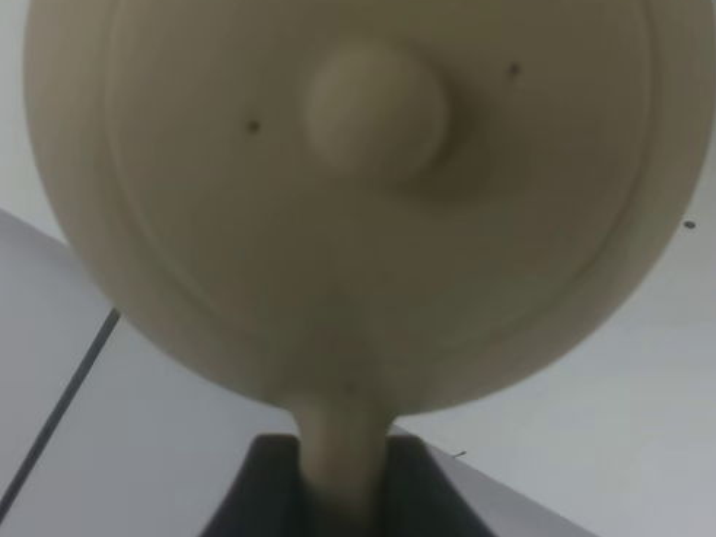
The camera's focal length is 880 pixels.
* **the spot at pixel (610,339)/the spot at pixel (107,429) farther from lens:** the spot at pixel (107,429)
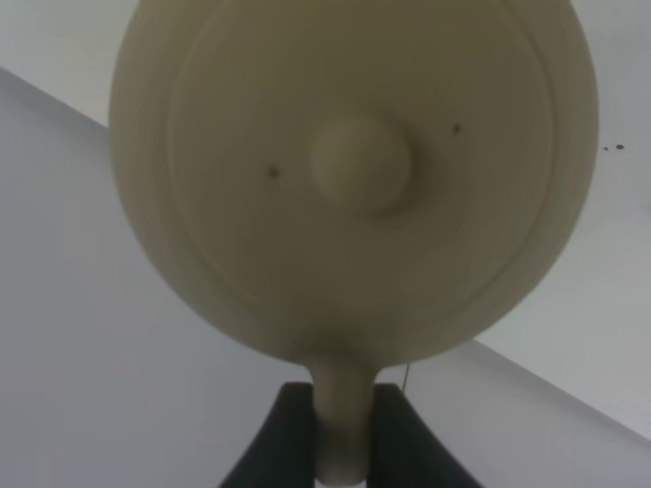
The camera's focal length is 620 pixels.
* **the spot at pixel (571,341)/the spot at pixel (608,67) farther from lens:** the spot at pixel (571,341)
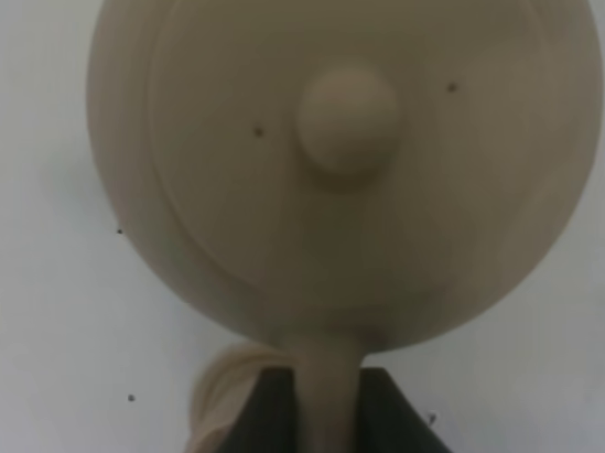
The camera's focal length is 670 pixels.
* **the spot at pixel (587,315)/the spot at pixel (72,225) farther from lens:** the spot at pixel (72,225)
